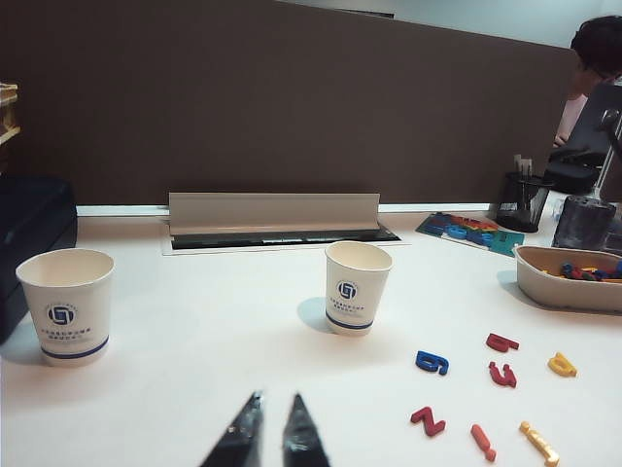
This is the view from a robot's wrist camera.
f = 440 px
Straight-line range from the fingertips to the paper cup at (68, 326): 34 centimeters.
